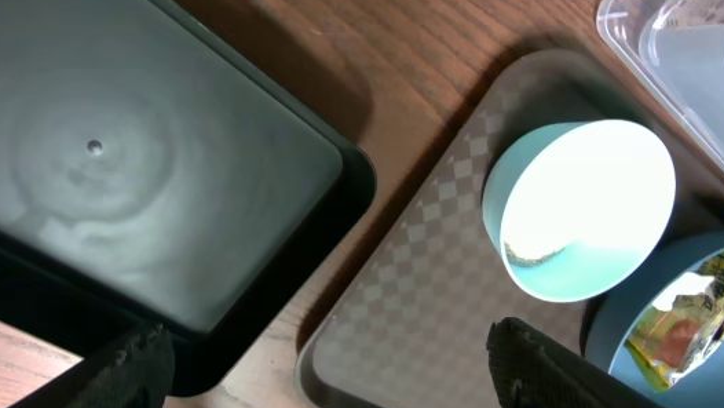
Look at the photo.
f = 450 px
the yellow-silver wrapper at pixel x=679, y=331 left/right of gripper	Right
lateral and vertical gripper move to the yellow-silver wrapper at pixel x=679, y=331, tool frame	Right by 25.8 cm, down by 16.6 cm
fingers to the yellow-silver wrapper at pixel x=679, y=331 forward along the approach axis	17.4 cm
